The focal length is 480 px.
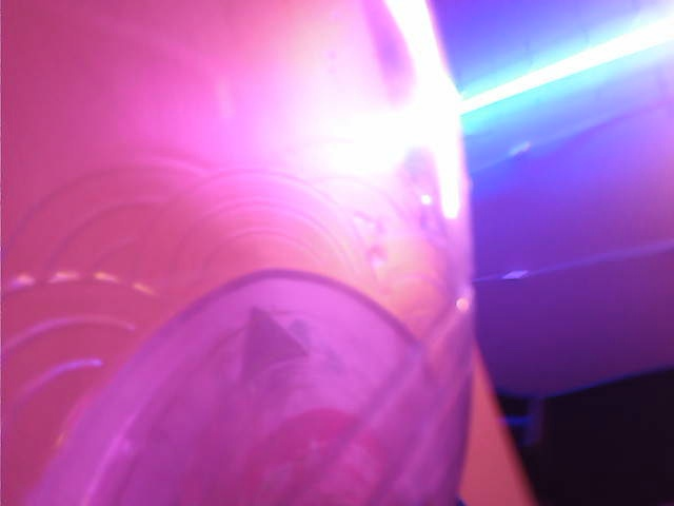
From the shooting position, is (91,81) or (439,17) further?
(439,17)

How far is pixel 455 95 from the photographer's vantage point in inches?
66.57

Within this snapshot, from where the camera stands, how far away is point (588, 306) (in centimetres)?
159.6

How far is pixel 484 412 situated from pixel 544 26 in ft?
4.571

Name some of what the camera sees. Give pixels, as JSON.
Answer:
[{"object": "bottle", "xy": [263, 369]}]

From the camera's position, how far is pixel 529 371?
1.722m

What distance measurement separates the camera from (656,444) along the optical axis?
4.194 feet

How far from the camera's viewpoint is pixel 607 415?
1288 mm

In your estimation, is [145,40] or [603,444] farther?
[603,444]

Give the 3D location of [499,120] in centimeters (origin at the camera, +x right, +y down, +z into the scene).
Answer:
(53.3, -44.5, 163.8)

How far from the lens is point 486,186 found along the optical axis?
1.693 meters

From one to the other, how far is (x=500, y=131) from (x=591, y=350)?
0.797 metres

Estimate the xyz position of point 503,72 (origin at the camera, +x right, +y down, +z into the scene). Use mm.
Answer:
(534, -595, 1599)

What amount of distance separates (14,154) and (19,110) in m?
0.020

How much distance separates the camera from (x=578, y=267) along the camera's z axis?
1.592 m

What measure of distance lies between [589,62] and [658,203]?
482 millimetres

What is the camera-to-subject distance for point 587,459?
134.9cm

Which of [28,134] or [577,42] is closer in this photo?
[28,134]
